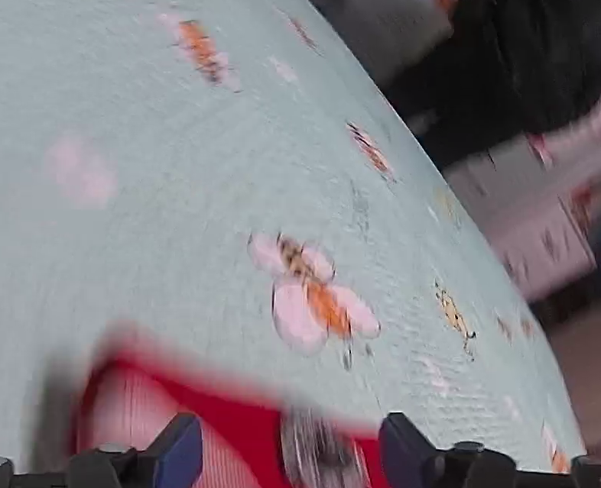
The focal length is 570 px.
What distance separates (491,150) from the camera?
170.6 centimetres

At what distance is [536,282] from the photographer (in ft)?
8.53

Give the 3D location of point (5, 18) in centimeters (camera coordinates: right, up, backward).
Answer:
(-19.4, 15.4, -32.2)

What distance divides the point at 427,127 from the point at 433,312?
108.5 centimetres

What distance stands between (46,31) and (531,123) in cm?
155.2

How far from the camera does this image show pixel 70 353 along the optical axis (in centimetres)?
23.9

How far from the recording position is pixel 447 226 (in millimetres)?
1237

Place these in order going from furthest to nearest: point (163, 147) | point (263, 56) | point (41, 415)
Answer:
point (263, 56), point (163, 147), point (41, 415)

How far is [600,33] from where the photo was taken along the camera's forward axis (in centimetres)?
145.2

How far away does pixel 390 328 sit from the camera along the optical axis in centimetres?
59.4

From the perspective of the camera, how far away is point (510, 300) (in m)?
1.48

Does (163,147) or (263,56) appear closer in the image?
(163,147)

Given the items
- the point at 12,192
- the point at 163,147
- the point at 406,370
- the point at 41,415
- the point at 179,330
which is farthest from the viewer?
the point at 406,370

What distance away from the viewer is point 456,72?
5.167 feet

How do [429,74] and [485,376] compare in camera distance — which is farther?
[429,74]

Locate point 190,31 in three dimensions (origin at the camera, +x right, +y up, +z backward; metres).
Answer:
(-0.119, 0.233, -0.585)

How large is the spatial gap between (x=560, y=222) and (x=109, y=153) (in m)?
2.51

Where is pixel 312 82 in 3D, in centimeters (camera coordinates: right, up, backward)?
(2.0, 26.8, -91.8)

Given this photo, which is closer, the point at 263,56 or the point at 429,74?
the point at 263,56

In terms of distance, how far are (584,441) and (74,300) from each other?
2.96 metres

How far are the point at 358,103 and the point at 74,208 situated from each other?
945 millimetres

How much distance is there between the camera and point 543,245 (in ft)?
8.31

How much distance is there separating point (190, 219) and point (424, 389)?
0.33 metres
